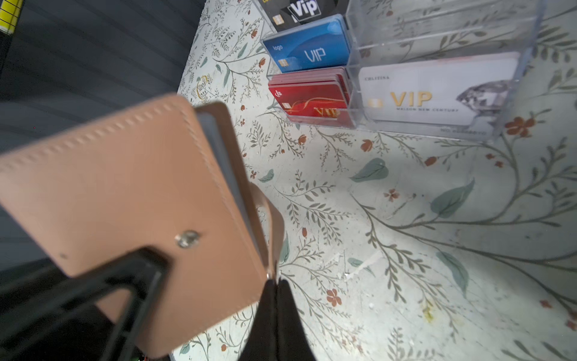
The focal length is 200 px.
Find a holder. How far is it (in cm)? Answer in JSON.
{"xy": [125, 193], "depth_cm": 7.4}
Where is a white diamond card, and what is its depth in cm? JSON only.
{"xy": [437, 93], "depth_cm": 13.8}
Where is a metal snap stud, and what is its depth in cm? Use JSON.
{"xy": [187, 239], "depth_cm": 8.7}
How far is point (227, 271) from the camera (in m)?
0.099
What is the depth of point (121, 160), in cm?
7.0
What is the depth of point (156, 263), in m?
0.085
